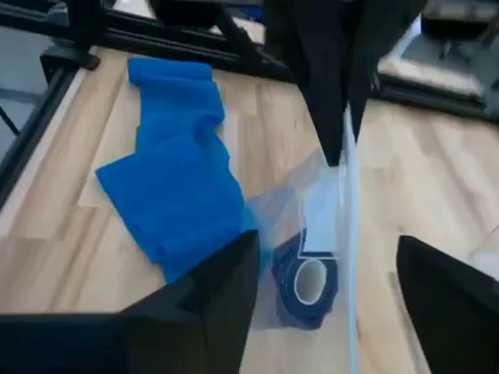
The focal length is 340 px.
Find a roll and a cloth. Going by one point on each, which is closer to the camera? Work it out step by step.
Roll: at (305, 274), depth ≈ 16.7 cm
Cloth: at (171, 187), depth ≈ 33.7 cm
Comparison: 16.7 < 33.7
Answer: roll
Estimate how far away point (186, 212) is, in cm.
32.5
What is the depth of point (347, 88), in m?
0.150
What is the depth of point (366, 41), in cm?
14.7
